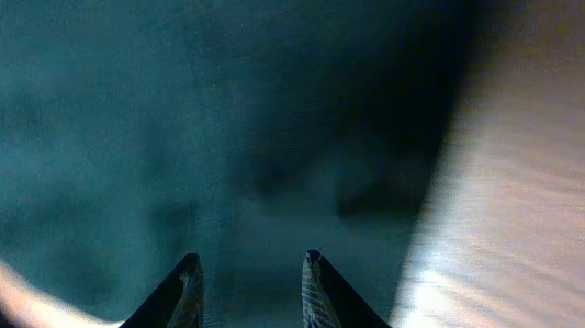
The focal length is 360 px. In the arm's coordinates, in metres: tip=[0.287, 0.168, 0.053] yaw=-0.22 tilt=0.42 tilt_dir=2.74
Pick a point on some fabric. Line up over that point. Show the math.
Fabric: pixel (189, 102)
Spot straight below the gripper: (312, 185)
Offset right in the image ~ -0.058 m
Offset up in the image ~ 0.030 m
Image right, in the arm's axes = (cos(yaw), sin(yaw)) = (cos(-0.22), sin(-0.22)) = (0.976, -0.218)
Image up, in the arm's axes = (-sin(yaw), cos(yaw)) = (0.218, 0.976)
Move = offset right * image right + offset up * image up = -0.058 * (0.976, -0.218) + 0.030 * (0.218, 0.976) = (-0.050, 0.042) m
New position = tip + move = (0.287, 0.168) + (-0.050, 0.042) = (0.237, 0.210) m
Distance to move = sqrt((-0.050)**2 + 0.042**2) = 0.065 m
Lined up to begin with (within 0.02 m)? 0.065 >= 0.02, so no
